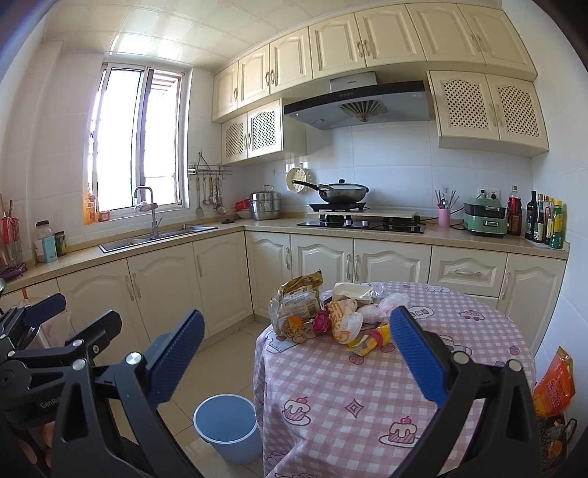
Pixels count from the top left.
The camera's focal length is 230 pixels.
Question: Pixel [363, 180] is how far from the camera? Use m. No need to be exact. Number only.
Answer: 1.60

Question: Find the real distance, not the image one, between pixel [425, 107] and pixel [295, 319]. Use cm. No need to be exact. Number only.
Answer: 135

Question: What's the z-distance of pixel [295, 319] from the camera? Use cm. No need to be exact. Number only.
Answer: 43

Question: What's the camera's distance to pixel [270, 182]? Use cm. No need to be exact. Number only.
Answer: 210

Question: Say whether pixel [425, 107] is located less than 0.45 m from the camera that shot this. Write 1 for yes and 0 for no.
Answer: 0

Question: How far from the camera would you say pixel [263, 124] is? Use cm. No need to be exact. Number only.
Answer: 164

